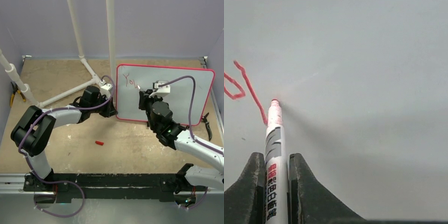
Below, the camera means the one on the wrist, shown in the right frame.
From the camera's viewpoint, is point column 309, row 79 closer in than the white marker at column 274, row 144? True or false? False
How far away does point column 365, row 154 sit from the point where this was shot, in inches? Approximately 7.9 in
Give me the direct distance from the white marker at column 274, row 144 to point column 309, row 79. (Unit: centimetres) Approximately 5.1 cm
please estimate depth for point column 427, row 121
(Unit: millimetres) Approximately 181 mm
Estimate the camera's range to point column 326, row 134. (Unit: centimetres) Approximately 20.0 cm
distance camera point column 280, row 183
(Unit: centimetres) Approximately 11.9 cm
